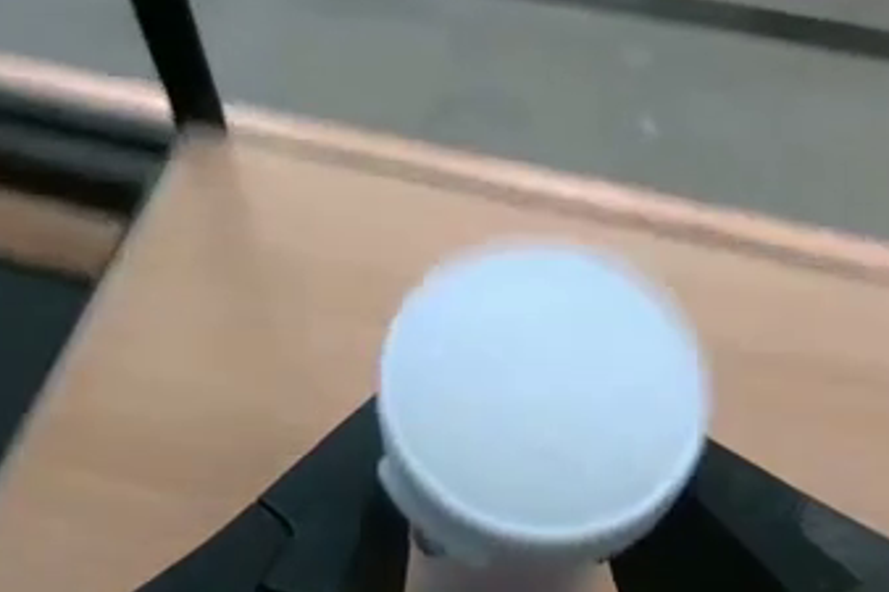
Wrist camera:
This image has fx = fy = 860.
**Question:** Planning a pinch grasp: is the white-capped white bottle narrower than the 0.01 m finger gap? Return a boolean.
**Answer:** false

**Question:** Is the white-capped white bottle nearer to the camera than the shelf board, or the other way round?
**Answer:** the white-capped white bottle

